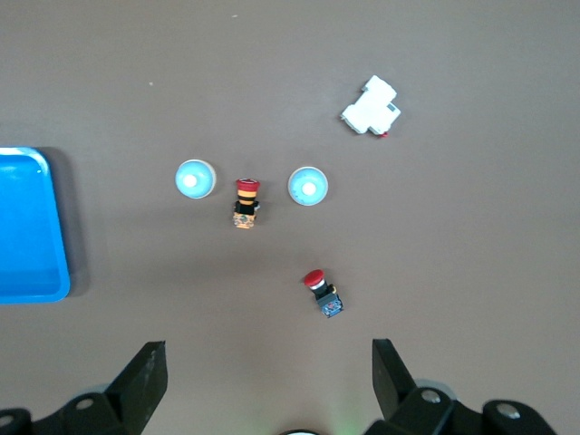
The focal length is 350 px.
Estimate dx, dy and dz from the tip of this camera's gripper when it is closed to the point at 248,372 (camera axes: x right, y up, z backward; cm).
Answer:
(-7.1, -23.0, -49.4)

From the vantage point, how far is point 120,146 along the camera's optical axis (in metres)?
0.575

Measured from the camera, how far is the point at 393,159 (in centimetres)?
57.3

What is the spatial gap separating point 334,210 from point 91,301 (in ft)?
1.536

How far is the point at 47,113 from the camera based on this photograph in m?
0.565

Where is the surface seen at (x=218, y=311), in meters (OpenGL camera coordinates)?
(-0.132, -0.167, -0.632)

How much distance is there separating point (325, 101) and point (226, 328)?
0.432 m

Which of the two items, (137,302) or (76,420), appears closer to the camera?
(76,420)

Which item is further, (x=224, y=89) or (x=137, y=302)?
(x=137, y=302)

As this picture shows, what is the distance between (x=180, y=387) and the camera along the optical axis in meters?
0.666

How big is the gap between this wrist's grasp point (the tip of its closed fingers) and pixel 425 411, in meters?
0.082

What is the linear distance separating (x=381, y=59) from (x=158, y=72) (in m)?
0.350

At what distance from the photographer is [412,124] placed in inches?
22.07

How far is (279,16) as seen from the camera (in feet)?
1.741

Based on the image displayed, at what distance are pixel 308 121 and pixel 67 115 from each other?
0.392 metres

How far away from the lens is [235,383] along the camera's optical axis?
663 millimetres

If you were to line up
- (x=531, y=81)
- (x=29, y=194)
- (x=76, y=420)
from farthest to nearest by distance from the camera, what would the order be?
(x=29, y=194) → (x=531, y=81) → (x=76, y=420)

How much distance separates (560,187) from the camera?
1.891 feet

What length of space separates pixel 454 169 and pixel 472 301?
0.240 m

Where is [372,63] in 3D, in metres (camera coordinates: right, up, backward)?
(0.126, 0.241, -0.542)

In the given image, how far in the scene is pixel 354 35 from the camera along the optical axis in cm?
53.4

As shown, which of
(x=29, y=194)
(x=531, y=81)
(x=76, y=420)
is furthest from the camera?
(x=29, y=194)

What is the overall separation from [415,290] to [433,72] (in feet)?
1.190

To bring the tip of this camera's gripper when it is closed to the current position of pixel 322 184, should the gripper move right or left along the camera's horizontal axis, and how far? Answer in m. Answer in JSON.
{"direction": "right", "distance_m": 0.058}

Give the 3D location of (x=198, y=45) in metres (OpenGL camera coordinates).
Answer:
(-0.145, 0.269, -0.541)

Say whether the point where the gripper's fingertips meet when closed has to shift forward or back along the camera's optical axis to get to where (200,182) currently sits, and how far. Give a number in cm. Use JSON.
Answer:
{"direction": "forward", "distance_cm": 38.3}

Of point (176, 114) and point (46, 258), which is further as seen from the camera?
point (46, 258)
